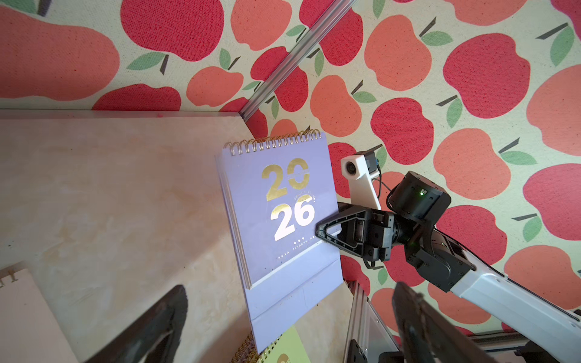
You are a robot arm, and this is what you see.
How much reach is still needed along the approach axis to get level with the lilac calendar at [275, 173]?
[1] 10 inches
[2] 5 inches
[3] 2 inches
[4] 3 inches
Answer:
2
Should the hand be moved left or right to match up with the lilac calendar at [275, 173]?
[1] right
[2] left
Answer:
2
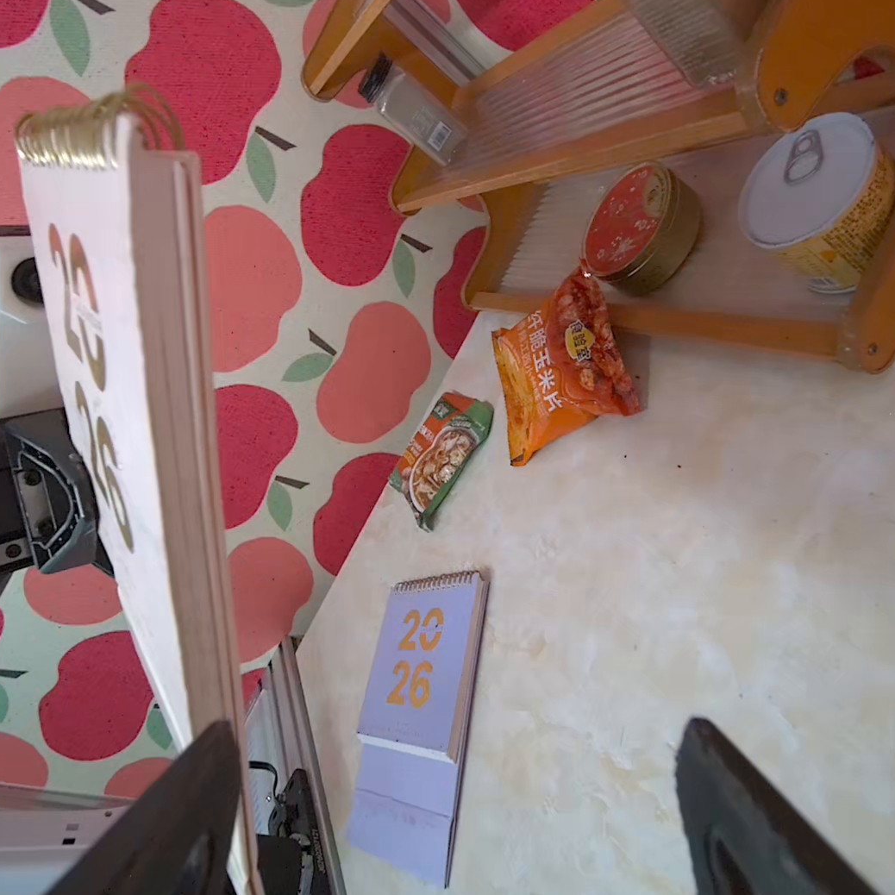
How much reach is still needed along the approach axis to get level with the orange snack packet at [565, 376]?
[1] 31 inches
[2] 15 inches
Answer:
2
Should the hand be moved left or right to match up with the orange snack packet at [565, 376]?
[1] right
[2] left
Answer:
1
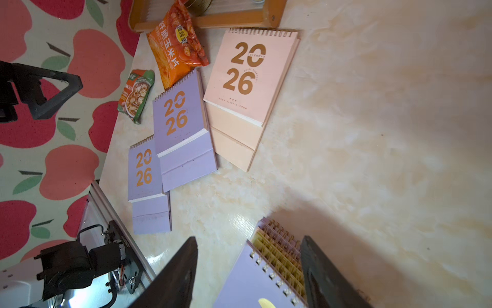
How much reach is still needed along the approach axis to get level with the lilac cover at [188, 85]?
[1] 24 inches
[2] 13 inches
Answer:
2
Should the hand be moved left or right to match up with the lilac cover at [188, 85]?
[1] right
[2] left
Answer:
2
